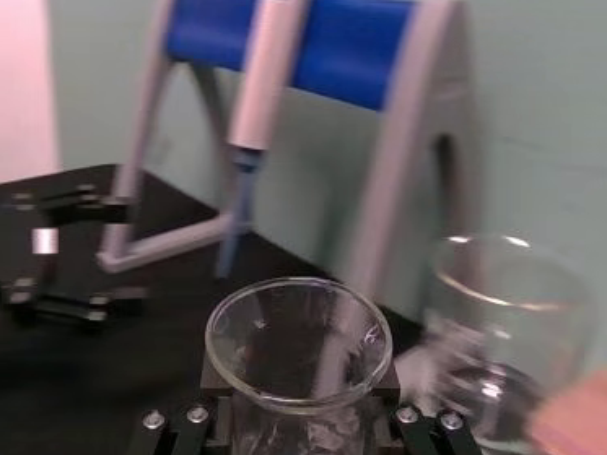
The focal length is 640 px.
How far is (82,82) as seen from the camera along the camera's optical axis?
95.0 centimetres

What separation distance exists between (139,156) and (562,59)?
0.360 m

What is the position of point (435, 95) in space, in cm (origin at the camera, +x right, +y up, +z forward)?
(7.6, 7.7, 36.8)

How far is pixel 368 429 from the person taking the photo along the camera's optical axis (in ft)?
0.489

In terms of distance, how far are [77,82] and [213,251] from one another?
478mm

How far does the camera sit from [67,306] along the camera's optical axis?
0.351m

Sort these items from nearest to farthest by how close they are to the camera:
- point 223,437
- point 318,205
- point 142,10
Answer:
point 223,437, point 318,205, point 142,10

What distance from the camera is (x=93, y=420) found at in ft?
1.376

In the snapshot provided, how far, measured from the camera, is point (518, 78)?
431mm

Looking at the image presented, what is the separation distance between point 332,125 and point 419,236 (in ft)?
0.417

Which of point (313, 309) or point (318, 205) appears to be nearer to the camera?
point (313, 309)

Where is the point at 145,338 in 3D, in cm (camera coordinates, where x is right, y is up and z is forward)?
(-12.4, -8.6, 50.5)

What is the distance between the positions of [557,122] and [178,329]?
0.321 metres

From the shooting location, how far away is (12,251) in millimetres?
360

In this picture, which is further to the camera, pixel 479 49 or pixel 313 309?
pixel 479 49

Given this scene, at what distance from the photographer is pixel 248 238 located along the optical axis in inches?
27.05

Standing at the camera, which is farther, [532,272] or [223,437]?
[532,272]

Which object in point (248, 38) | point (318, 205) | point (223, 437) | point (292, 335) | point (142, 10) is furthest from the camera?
point (142, 10)

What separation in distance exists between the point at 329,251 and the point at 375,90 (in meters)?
0.256

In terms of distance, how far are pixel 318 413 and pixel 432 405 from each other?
0.971 feet

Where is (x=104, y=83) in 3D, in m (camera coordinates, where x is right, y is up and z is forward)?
(-0.286, 0.208, 0.894)

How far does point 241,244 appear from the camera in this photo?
670mm

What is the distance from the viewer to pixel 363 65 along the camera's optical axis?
0.395m
